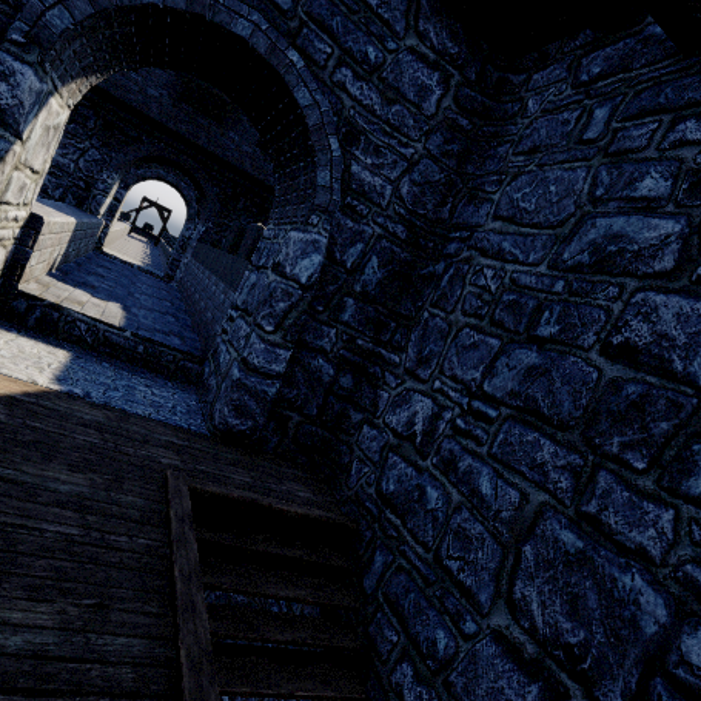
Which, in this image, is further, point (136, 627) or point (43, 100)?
point (43, 100)

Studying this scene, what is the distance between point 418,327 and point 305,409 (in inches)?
72.0

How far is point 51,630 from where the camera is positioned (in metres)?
2.44

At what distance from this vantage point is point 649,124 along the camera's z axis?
410 cm

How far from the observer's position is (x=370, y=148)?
237 inches

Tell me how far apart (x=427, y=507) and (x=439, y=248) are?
10.6ft

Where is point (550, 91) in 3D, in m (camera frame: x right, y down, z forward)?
(2.23, -2.86, 5.49)

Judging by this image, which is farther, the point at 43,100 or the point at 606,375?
the point at 43,100

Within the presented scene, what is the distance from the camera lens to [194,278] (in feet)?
44.2

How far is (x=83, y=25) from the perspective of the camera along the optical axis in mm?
4801

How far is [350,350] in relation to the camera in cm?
650

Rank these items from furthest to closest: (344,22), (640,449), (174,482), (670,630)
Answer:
(344,22), (174,482), (640,449), (670,630)

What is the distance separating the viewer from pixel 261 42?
17.2 feet

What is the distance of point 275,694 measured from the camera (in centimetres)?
368

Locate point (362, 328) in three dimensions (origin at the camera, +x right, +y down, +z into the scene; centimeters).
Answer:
(18, -27, 649)

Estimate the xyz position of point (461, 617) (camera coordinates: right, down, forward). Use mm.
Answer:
(885, 2118, 3795)

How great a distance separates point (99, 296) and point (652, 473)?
8962mm

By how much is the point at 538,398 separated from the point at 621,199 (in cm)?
178

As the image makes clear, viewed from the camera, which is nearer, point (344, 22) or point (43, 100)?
point (43, 100)

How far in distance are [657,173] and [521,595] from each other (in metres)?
3.39

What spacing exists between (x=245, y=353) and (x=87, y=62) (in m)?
3.65

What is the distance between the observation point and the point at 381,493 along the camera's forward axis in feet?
17.5

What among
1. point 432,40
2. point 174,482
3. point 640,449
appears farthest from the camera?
point 432,40
